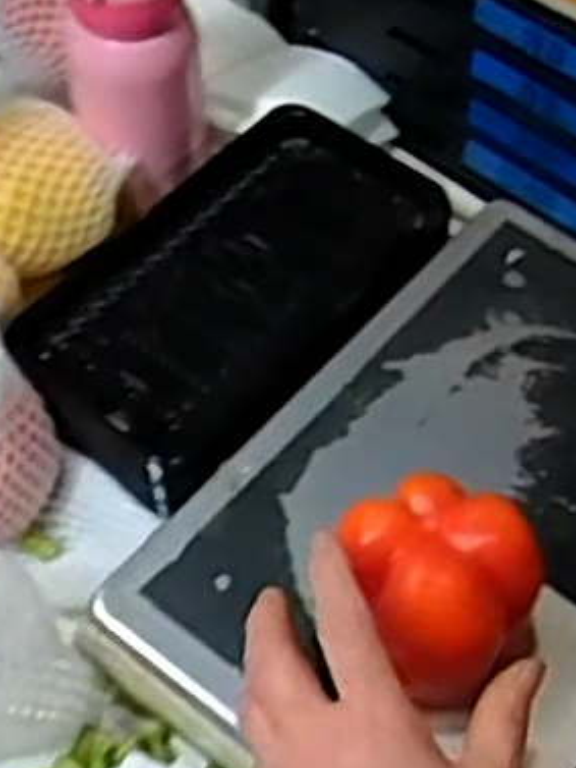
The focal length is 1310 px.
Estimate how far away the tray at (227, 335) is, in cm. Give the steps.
Endpoints: (68, 446), (374, 146)
Actual span: about 23.9 cm
Span in pixels = sqrt((374 - 68)^2 + (446 - 146)^2) = 429 px
Distance = focal length * actual span / span in pixels = 1310 * 23.9 / 429 = 73.0 cm
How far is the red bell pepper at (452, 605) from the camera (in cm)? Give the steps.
Endpoints: (376, 496), (469, 708)
Actual span: about 9.7 cm
Span in pixels = sqrt((469 - 376)^2 + (708 - 496)^2) = 232 px
Distance = focal length * actual span / span in pixels = 1310 * 9.7 / 232 = 54.8 cm
